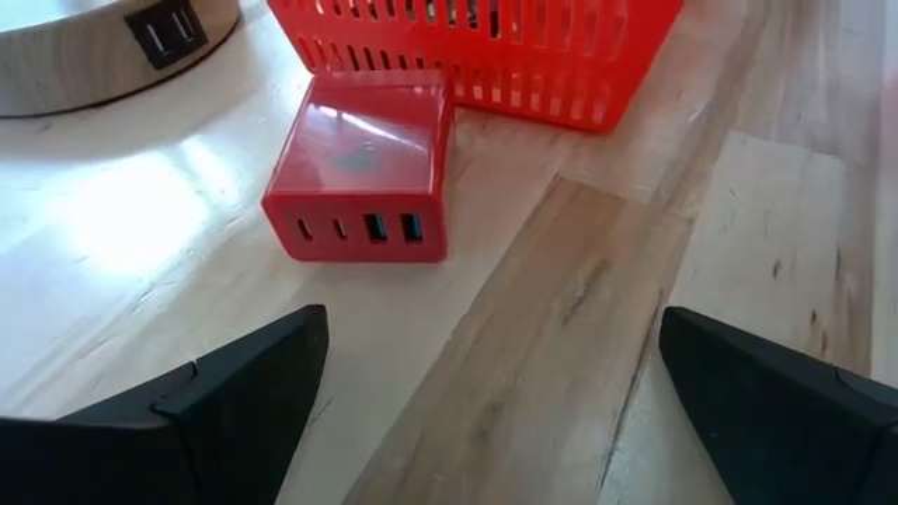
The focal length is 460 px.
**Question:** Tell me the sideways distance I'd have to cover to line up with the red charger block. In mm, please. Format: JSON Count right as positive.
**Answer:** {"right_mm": -31}

